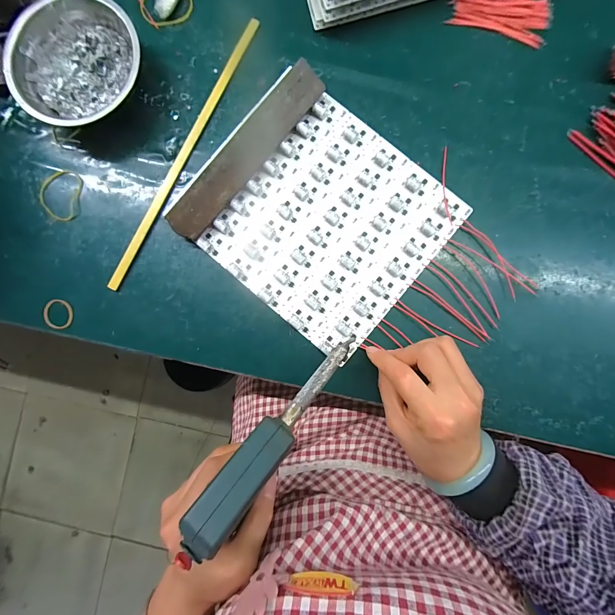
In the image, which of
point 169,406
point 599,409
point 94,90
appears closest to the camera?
point 599,409

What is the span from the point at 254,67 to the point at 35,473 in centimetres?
145.2

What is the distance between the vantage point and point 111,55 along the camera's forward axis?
0.313m

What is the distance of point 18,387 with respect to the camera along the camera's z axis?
1057 millimetres

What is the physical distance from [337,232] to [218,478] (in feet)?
0.759

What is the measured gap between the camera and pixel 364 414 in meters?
0.353

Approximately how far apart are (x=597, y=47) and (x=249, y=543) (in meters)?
0.554

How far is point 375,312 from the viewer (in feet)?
0.979

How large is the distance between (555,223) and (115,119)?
45.9cm

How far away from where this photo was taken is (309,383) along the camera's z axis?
0.783 ft

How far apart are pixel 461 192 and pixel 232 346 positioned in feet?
0.906

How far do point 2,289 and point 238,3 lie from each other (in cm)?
38.9

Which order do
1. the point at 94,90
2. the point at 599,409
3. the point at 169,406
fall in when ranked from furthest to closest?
the point at 169,406 > the point at 94,90 > the point at 599,409

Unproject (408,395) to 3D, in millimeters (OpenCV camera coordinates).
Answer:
(78, 68, 234)

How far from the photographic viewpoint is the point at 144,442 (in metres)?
1.017

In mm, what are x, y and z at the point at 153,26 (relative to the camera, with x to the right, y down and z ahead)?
(-163, -298, 322)

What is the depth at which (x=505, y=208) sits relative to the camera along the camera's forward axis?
0.303 metres

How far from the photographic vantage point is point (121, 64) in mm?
316

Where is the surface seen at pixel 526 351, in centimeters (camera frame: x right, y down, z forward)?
(21.1, 4.2, 29.2)

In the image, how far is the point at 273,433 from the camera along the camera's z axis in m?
0.205

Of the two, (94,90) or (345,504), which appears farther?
(94,90)

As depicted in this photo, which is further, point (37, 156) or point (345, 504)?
point (37, 156)

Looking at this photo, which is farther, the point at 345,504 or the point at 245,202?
the point at 245,202
